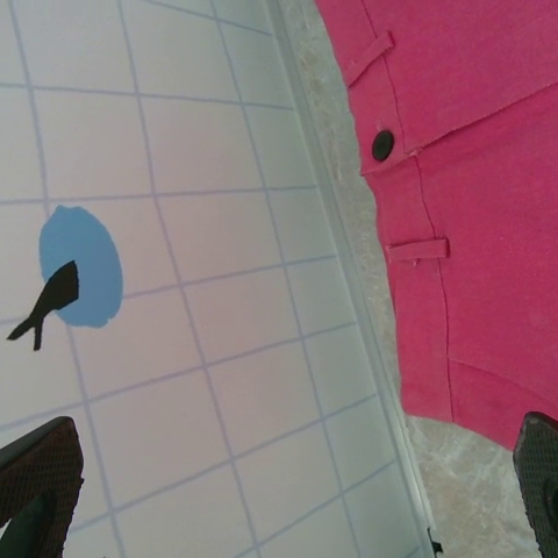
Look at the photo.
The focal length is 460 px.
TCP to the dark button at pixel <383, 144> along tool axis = 0.254 metres.
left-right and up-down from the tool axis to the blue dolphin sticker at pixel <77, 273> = 0.147 metres left, then 0.059 metres down.
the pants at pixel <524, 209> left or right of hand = Right.
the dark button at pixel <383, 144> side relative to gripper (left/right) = Right.
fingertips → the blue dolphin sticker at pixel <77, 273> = 0.258 metres.
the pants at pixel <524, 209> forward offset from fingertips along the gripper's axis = 0.176 metres.
